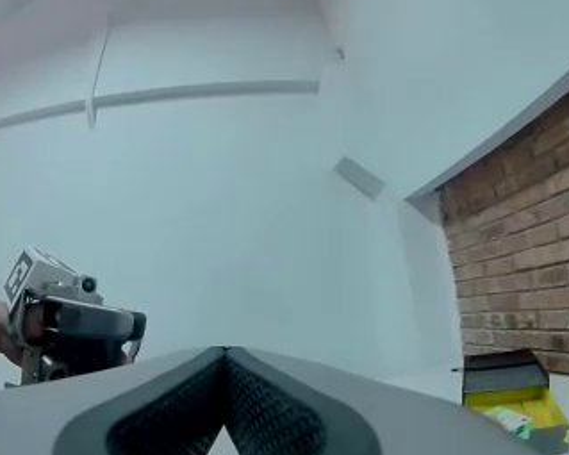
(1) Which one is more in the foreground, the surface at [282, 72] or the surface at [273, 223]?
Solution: surface at [273, 223]
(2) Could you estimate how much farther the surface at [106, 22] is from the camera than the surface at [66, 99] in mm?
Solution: 194
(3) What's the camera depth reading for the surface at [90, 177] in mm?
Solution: 1097
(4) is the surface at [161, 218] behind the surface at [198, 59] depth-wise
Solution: no
